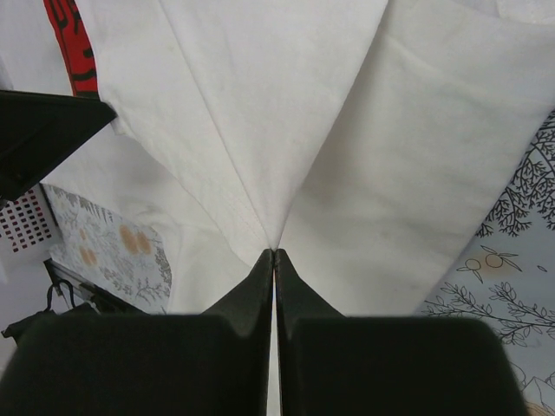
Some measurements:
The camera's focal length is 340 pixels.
[INFO] depth excess of the surface at <16, 289> over the surface at <513, 295>: 0.614 metres.
[INFO] estimated depth of the surface at <477, 263>: 0.154 metres.
[INFO] range to the surface at <508, 29>: 0.118 metres.
[INFO] camera-to-surface at <114, 45> distance: 0.227 metres.
[INFO] real distance the surface at <114, 45> to the surface at <477, 263>: 0.253 metres.
